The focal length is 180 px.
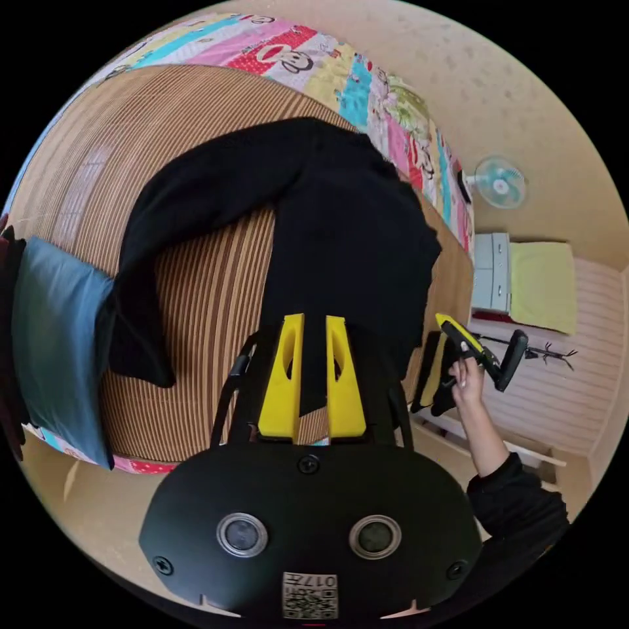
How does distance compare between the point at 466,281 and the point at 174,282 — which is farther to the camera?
the point at 466,281

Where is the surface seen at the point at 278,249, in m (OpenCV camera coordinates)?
(-0.054, -0.100, 0.245)

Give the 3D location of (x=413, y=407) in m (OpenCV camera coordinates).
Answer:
(0.362, 0.321, 0.592)

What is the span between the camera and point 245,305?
23.9 cm

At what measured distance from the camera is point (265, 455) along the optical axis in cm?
4.8

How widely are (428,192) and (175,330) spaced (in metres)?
0.786

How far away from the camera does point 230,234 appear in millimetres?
211

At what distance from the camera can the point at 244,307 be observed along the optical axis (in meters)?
0.239

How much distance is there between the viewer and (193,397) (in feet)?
0.716

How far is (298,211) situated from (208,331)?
205 mm

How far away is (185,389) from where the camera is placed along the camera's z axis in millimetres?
211

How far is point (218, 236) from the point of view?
0.668ft

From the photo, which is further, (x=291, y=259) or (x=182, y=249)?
(x=291, y=259)

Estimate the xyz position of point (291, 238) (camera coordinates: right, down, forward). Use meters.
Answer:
(-0.035, -0.117, 0.244)

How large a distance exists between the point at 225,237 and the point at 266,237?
5.7 centimetres

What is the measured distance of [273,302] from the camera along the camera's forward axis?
0.831 ft

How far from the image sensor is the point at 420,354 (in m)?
0.561

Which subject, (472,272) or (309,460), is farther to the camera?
(472,272)

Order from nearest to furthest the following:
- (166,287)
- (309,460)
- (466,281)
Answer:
1. (309,460)
2. (166,287)
3. (466,281)

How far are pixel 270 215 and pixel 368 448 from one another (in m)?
0.280

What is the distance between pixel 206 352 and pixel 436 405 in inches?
28.38

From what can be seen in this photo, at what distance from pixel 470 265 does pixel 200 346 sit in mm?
1207

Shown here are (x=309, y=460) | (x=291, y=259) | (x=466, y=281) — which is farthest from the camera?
(x=466, y=281)
